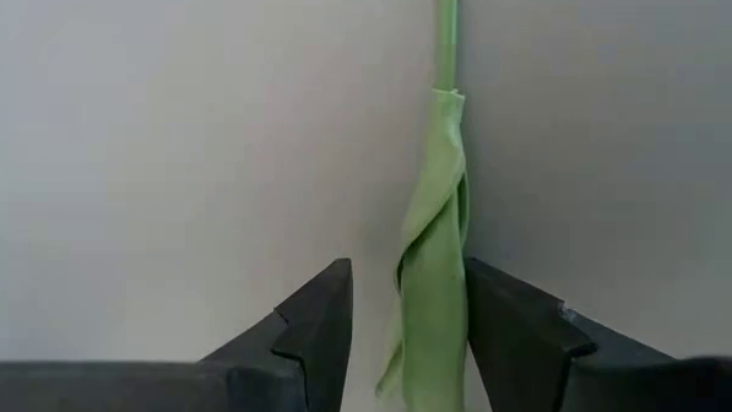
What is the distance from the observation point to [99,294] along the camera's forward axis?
129 mm

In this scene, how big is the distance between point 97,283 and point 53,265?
0.62 inches

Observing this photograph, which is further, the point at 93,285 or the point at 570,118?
the point at 93,285

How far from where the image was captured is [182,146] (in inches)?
4.18

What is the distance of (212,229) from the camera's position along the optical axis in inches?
4.50

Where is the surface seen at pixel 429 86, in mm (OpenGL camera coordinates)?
(15, 28, -93)

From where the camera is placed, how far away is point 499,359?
0.260 ft

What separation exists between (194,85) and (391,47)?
5.0 cm

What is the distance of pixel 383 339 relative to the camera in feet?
0.39

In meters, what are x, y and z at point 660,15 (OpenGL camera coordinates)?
(0.059, 0.038, -0.079)

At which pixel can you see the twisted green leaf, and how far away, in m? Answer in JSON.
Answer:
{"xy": [435, 250], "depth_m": 0.096}

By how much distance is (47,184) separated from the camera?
0.12 meters

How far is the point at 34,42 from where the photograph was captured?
0.10 metres

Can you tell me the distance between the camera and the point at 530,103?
0.09 metres

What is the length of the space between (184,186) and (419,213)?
66 millimetres

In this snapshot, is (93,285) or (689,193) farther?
(93,285)

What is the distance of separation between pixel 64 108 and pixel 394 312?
0.353ft
